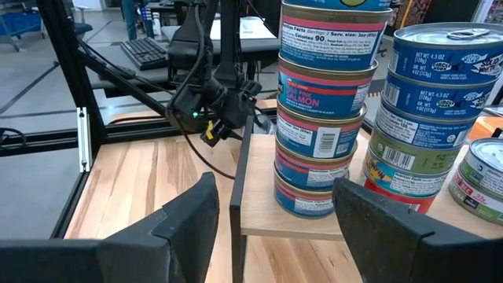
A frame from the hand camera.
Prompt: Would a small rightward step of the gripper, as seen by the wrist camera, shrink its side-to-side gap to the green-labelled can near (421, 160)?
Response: yes

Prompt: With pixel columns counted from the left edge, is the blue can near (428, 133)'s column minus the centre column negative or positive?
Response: positive

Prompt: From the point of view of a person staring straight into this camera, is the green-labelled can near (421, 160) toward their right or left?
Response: left

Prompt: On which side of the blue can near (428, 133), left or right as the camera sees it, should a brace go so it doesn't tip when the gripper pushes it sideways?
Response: right

